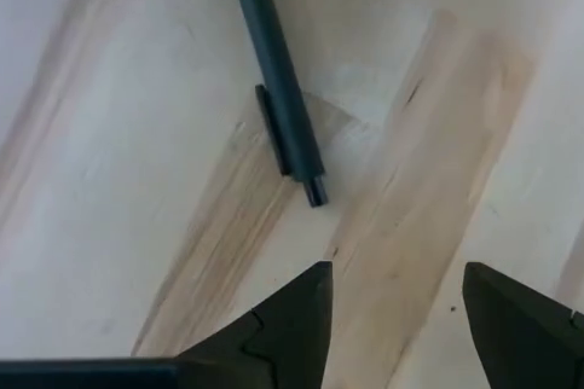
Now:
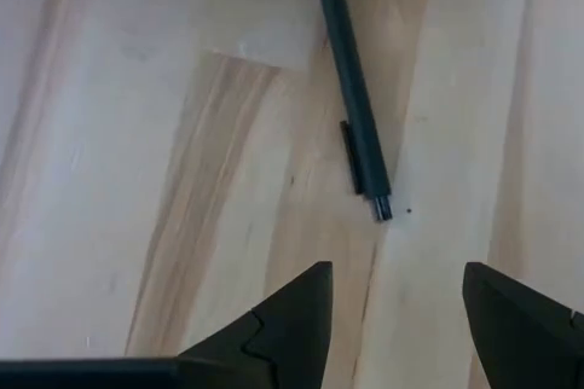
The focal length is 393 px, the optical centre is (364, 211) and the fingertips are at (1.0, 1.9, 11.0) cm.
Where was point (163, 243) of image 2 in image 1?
[174, 294]
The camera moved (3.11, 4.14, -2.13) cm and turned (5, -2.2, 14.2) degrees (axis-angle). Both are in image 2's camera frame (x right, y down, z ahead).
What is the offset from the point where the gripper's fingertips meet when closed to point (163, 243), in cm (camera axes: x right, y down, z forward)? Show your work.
In image 1: (174, 294)
Lens distortion: small
Corrected for the turn = (174, 294) rotated by (-5, 2.2, -14.2) degrees = (218, 372)
Disparity in y = 372 - 243 = 129 px
Pixels from centre = 372 - 211 = 161 px
Depth = (focal length * move down - pixels from centre * move ahead) / disparity = (393 * 4.14 - 161 * (-2.13)) / 129 = (1627.02 - (-342.93)) / 129 = 1969.95 / 129 = 15.3 cm
Right of the camera = (x - centre x) * depth / focal length = (163 - 364) * 15.3 / 393 = -7.8 cm
Down from the camera = (y - centre y) * depth / focal length = (243 - 211) * 15.3 / 393 = 1.2 cm
Offset = (right, down, depth) - fingertips = (-7.8, 1.2, 15.3) - (1.0, 1.9, 11.0) = (-8.8, -0.7, 4.3) cm
Is that point where the fingertips would close? no
